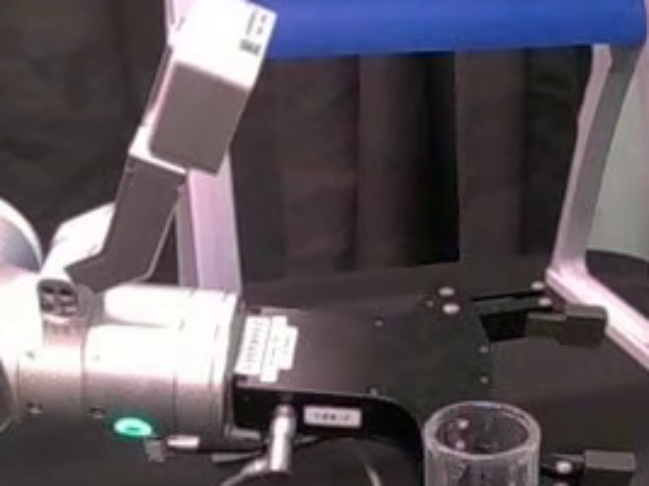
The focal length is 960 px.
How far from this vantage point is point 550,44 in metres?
0.563

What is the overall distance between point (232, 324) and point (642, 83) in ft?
1.156

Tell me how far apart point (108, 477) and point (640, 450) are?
11.61 inches

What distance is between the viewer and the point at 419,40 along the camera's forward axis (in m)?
0.541

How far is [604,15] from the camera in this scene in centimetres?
56.9

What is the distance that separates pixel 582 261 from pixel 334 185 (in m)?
0.457

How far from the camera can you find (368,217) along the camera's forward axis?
3.682 ft

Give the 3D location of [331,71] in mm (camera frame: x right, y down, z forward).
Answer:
(10, -196, 1103)

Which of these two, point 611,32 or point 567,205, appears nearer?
point 611,32

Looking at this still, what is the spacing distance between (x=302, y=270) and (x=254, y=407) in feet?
2.787

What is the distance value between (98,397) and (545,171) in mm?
674

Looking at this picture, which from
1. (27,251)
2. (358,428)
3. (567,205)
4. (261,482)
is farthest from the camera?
(567,205)

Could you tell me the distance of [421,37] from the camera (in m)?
0.541

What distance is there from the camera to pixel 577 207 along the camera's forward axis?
714 mm

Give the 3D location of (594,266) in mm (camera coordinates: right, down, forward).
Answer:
(225, 19, 780)

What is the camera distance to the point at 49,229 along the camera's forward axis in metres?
1.256

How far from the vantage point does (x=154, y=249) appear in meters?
0.329

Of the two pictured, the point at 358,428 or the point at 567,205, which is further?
the point at 567,205

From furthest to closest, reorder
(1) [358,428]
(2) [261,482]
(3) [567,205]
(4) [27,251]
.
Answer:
(3) [567,205]
(2) [261,482]
(4) [27,251]
(1) [358,428]

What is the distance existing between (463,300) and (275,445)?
0.339 feet

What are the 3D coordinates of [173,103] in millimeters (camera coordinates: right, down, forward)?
(-43, -40, 280)

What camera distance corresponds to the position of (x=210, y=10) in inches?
11.15
